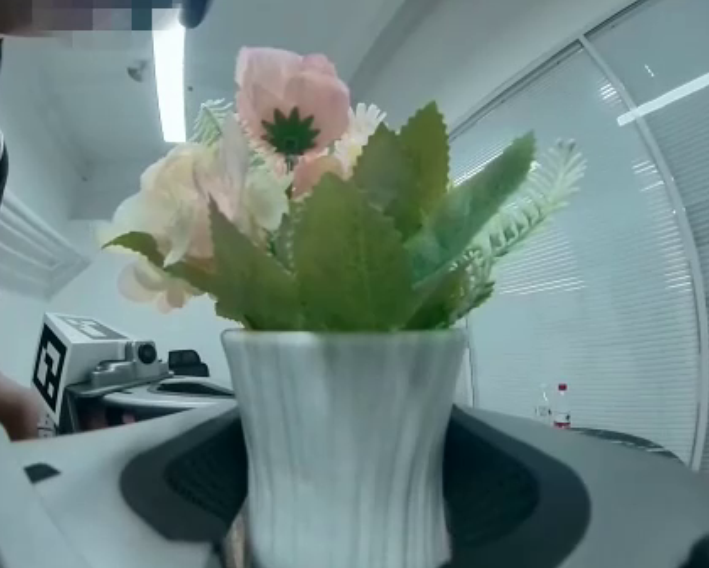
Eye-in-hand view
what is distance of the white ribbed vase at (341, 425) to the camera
approx. 0.055 m
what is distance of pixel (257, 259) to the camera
approx. 0.064 m
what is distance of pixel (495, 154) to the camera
approx. 1.212 m
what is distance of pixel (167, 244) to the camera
approx. 0.071 m
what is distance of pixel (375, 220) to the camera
approx. 0.060 m
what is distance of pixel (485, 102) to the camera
approx. 1.169 m
